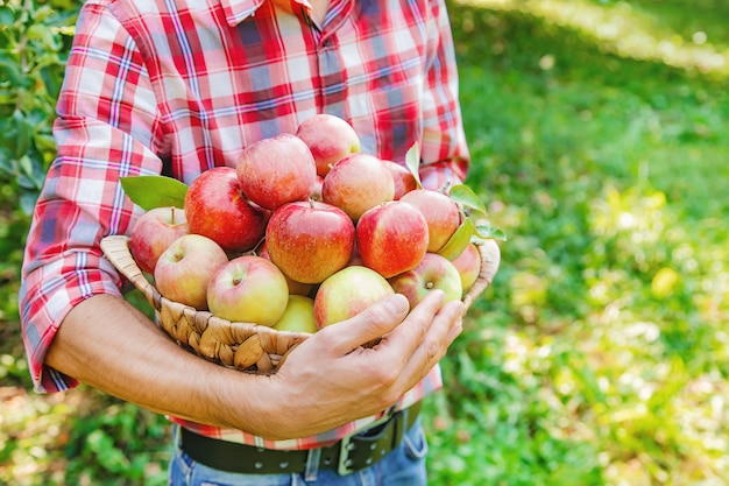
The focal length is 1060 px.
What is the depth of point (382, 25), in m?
1.31
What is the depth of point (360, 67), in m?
1.28
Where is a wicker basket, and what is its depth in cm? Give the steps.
Position in the image: (234, 333)
Edge pixels: (157, 316), (482, 291)
Apparent size = √((482 − 157)² + (316 − 291)²) = 326 px
True size ≈ 30.0 cm
Distance = focal length × true size / apparent size = 1060 × 30.0 / 326 = 97.5 cm
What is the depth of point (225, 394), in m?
1.01
